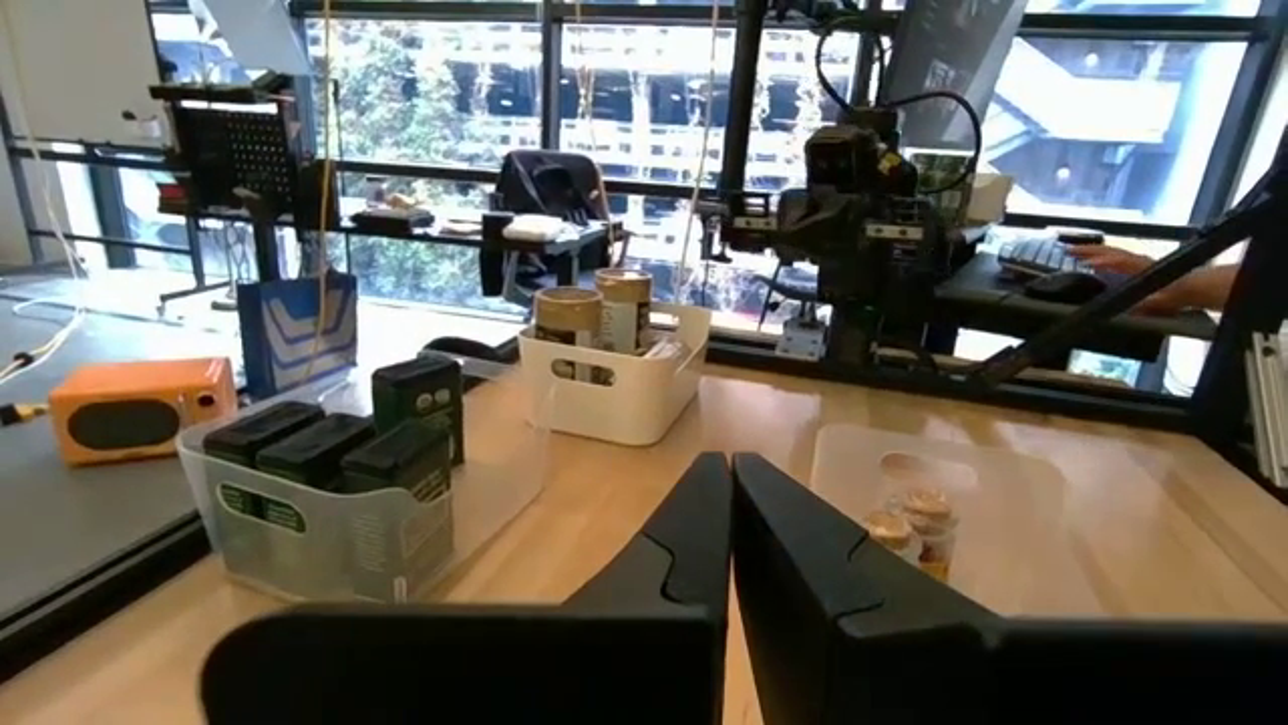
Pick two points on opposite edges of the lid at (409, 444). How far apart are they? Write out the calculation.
Real size: about 5.1 cm
Edge pixels: (358, 474), (440, 427)
Size in the image = sqrt((440 - 358)^2 + (474 - 427)^2) = 95 px
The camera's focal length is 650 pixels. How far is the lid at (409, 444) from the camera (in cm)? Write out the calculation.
Depth = focal length * real size / size in the image = 650 * 5.1 / 95 = 34.9 cm
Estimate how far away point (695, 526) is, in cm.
7.6
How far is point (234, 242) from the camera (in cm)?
338.7
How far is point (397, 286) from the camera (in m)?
3.47
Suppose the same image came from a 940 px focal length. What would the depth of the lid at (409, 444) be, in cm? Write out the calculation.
Depth = focal length * real size / size in the image = 940 * 5.1 / 95 = 50.5 cm
